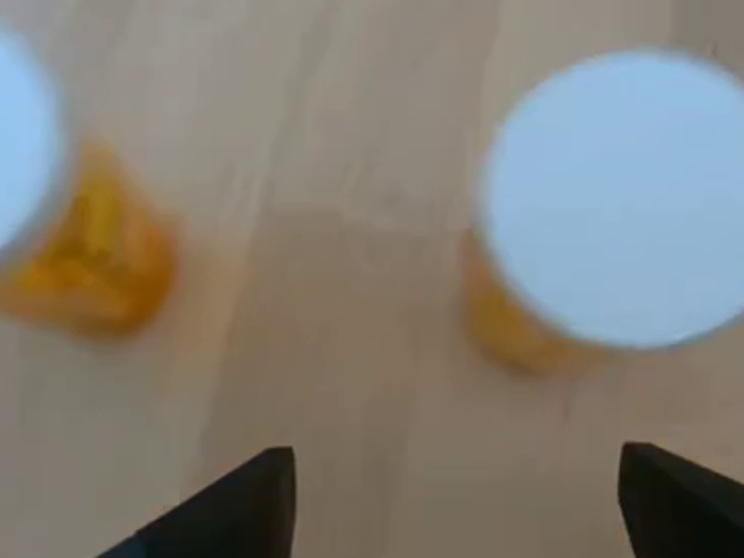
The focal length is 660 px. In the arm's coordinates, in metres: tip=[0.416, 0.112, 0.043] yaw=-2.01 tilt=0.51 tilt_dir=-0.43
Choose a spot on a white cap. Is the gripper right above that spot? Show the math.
White cap: at (636, 222)
Going straight down, the gripper lands at: (450, 477)
Offset right in the image ≈ 0.023 m
Offset up in the image ≈ 0.036 m
Image right, in the arm's axes = (cos(yaw), sin(yaw)) = (cos(-2.01), sin(-2.01)) = (-0.425, -0.905)
Image up, in the arm's axes = (-sin(yaw), cos(yaw)) = (0.905, -0.425)
Move = offset right × image right + offset up × image up = 0.023 × (-0.425, -0.905) + 0.036 × (0.905, -0.425) = (0.023, -0.036) m
Target = tip + move = (0.416, 0.112) + (0.023, -0.036) = (0.439, 0.076) m
Length of the move = √(0.023² + (-0.036)²) = 0.043 m
Lined up (within 0.02 m)? 0.043 ≥ 0.02, so no
